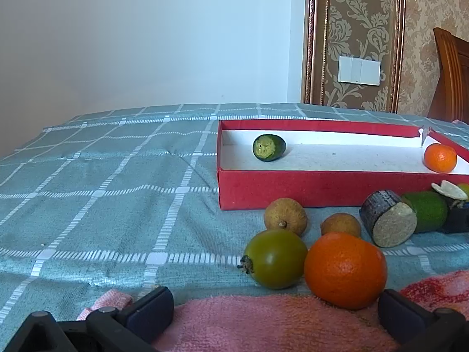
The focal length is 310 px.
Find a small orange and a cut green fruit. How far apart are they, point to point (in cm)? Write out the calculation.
Small orange: at (343, 268), depth ~ 14.0 cm
Cut green fruit: at (269, 147), depth ~ 33.4 cm
Gap across the image ~ 10.6 cm
Depth gap = 33.4 - 14.0 = 19.4 cm
Total distance = sqrt(gap across the image**2 + depth gap**2) = sqrt(10.6**2 + 19.4**2) = 22.1 cm
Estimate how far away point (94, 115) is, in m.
0.62
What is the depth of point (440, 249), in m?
0.21
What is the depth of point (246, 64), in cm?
88.6
